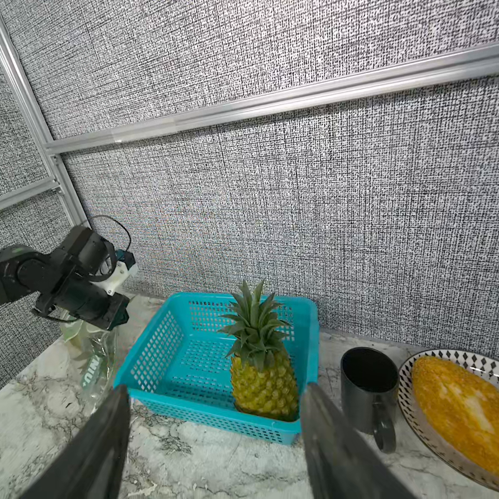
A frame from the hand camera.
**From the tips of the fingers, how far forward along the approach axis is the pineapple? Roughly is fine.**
It's 23 cm.

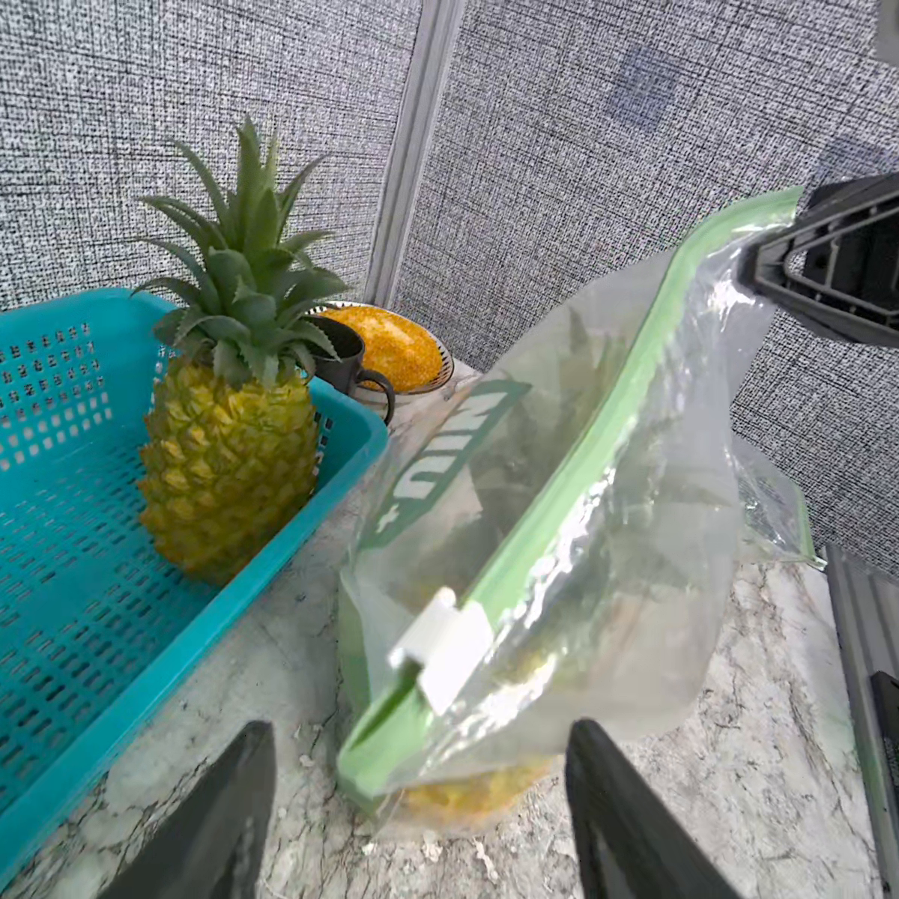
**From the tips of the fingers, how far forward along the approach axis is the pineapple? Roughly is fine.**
It's 19 cm.

